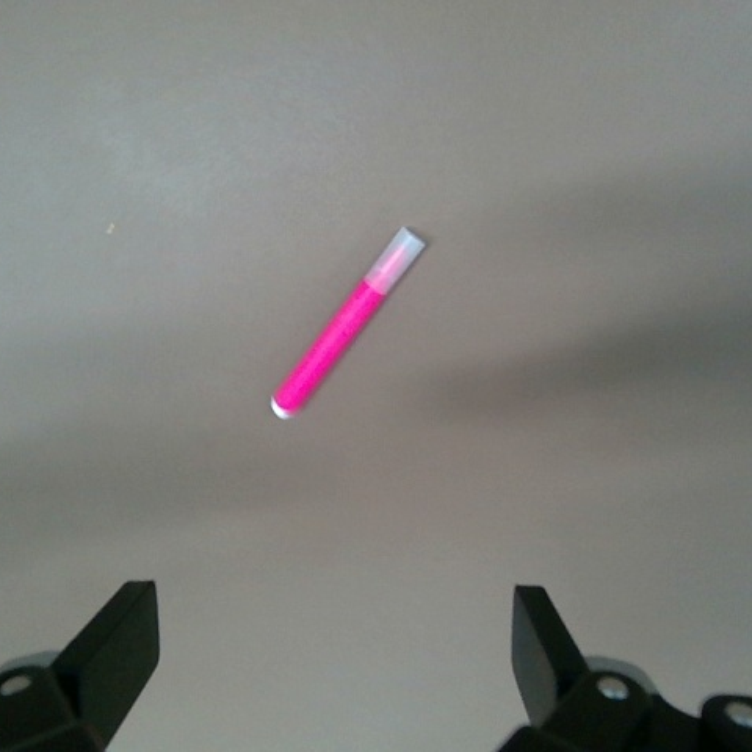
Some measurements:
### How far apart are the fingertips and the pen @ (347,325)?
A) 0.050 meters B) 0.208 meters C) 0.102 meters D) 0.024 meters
B

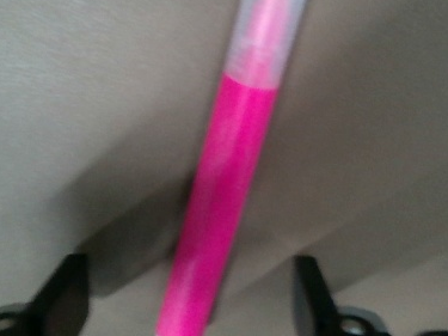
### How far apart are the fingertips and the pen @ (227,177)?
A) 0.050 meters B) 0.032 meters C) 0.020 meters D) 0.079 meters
A

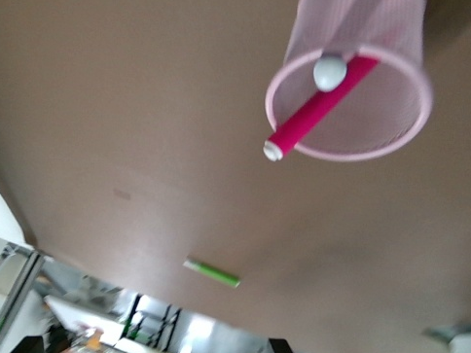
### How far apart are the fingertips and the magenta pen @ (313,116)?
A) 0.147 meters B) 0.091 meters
A

